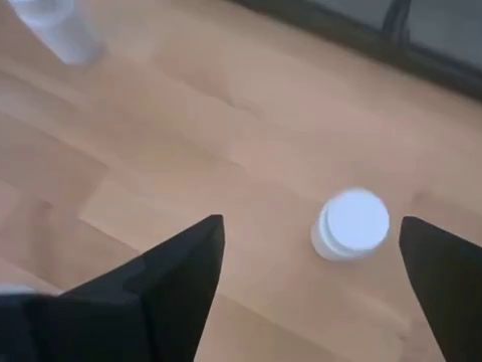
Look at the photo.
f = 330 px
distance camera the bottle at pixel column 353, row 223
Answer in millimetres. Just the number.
183
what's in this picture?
a view down past dark gripper fingers at a wooden surface with a small white capped container between them, other white items at the left, and a dark-edged object at the top right.
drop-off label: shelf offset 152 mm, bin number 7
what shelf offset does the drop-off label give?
the shelf offset is 152 mm.
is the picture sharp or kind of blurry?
it's a bit soft and blurry overall.
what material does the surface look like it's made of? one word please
wood
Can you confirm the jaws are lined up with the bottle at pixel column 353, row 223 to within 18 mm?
no
